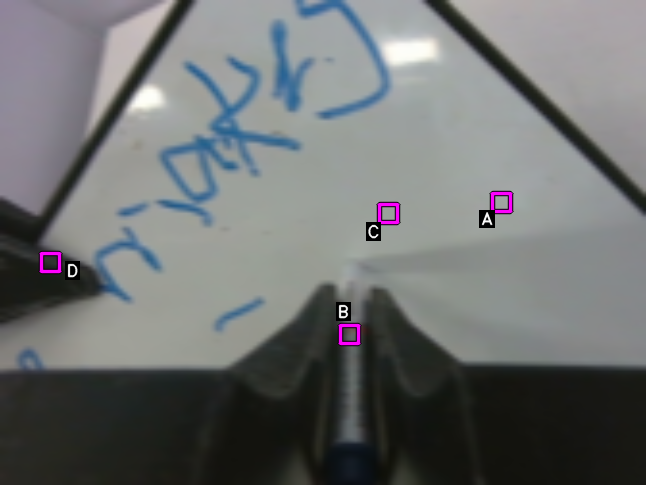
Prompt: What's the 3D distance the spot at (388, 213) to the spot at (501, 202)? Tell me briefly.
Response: Best guess: 4.7 cm.

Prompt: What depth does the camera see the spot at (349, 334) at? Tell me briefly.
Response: Around 11.3 cm.

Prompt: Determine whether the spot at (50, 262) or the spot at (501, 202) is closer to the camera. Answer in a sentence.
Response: Pretty sure it's the spot at (501, 202).

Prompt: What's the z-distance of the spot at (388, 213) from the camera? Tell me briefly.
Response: 18.5 cm, roughly.

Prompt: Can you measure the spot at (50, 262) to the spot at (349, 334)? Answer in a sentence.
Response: I'd say 15.6 cm.

